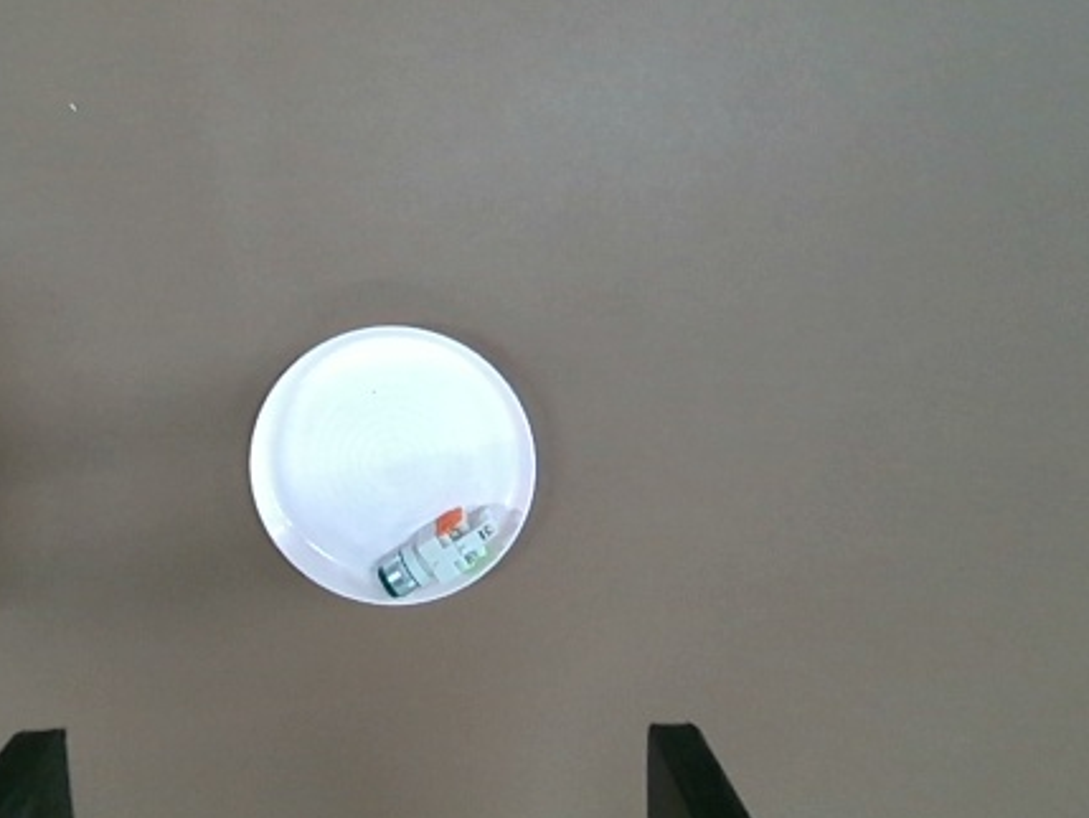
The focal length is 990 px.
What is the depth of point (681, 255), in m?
0.625
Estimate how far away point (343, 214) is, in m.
0.627
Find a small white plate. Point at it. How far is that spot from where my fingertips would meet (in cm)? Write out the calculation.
Where the fingertips would meet: at (359, 745), depth ~ 16.4 cm
Small white plate: at (394, 428), depth ~ 64.4 cm
Forward = object depth - fingertip depth = 64.4 - 16.4 = 48.0 cm
Right of the fingertips ~ -0.8 cm
Down from the fingertips ~ -3.3 cm
Total distance = sqrt(forward**2 + right**2 + down**2) = sqrt(48.0**2 + (-0.8)**2 + (-3.3)**2) = 48.1 cm
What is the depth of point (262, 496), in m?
0.643
